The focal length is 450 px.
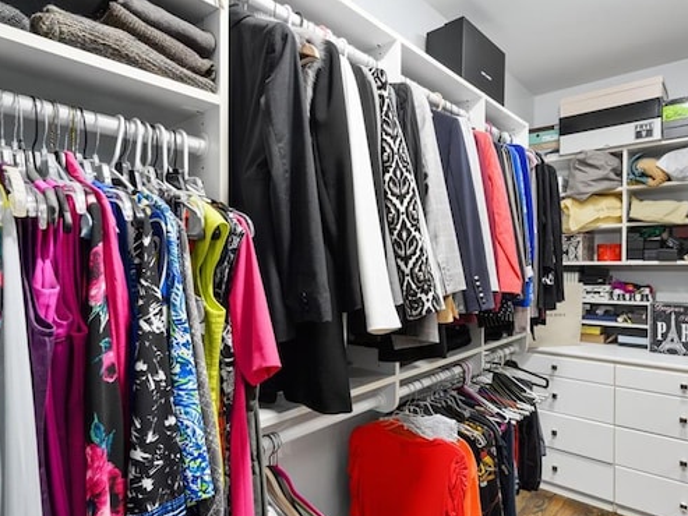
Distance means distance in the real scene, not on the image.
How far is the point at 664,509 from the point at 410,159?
2.28 m

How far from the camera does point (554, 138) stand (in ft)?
9.77

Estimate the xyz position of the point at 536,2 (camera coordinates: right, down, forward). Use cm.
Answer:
(92, -122, 219)

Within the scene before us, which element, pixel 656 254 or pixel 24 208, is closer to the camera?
pixel 24 208

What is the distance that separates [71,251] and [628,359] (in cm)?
254

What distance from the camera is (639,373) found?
225 cm

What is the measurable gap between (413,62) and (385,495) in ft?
4.87

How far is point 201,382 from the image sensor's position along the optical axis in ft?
2.45

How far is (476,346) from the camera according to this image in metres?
1.84

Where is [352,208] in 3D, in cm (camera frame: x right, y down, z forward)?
(2, -10, 92)

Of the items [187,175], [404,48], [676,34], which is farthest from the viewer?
[676,34]

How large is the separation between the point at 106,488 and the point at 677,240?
9.73 ft

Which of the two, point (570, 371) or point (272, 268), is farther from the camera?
point (570, 371)

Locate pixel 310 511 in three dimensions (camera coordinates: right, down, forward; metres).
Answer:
(-0.09, 0.69, 1.21)

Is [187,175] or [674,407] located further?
[674,407]

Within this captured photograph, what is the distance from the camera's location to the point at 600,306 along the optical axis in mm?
2811

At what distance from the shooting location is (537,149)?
3065mm

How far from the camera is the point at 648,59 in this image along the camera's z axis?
275cm

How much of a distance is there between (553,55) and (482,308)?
217cm

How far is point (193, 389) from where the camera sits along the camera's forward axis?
2.35 ft

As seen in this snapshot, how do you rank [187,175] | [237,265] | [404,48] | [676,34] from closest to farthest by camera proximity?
[237,265] → [187,175] → [404,48] → [676,34]

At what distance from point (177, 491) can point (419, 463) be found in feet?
2.84

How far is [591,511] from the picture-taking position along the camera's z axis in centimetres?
235
